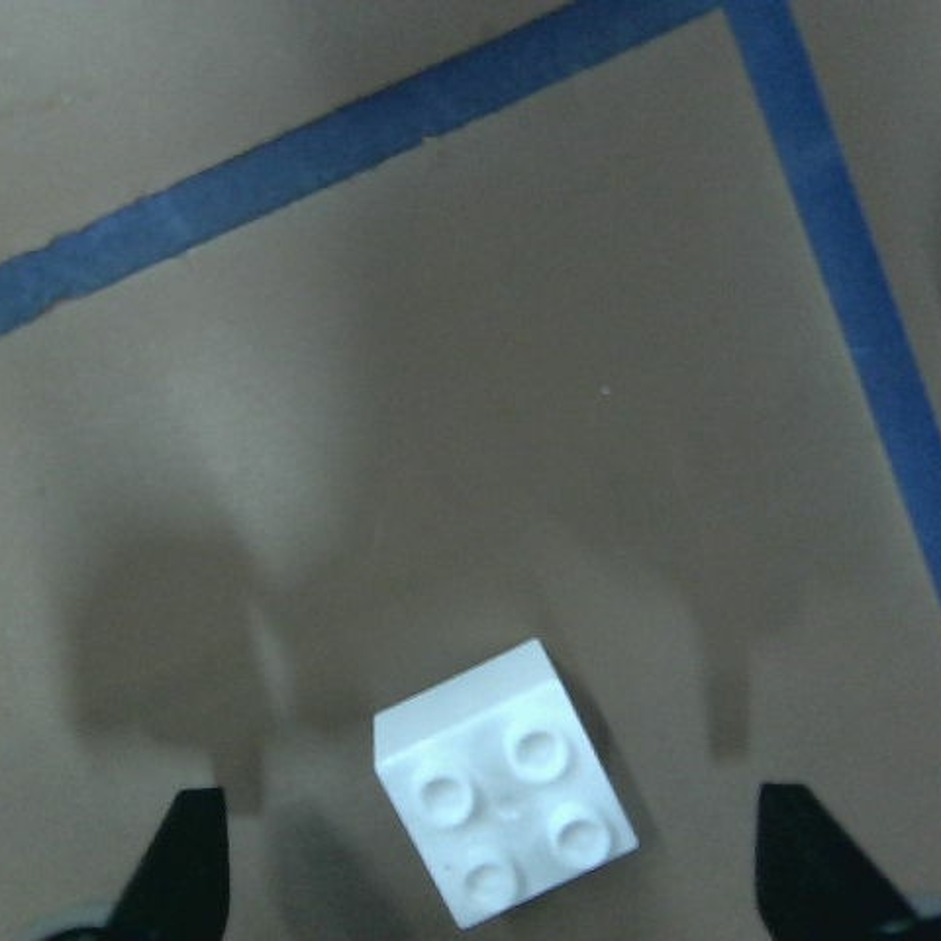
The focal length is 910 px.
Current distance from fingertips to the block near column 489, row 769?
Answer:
1.8 cm
